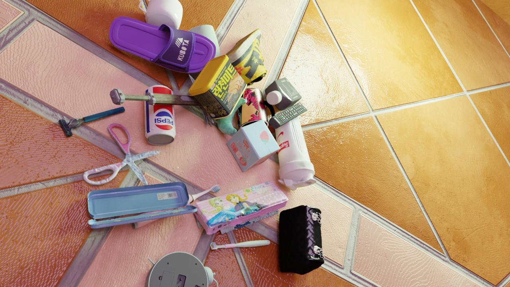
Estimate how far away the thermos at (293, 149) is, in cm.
101.6
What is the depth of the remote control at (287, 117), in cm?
101.3
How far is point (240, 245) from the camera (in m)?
0.858
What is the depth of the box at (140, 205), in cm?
75.8
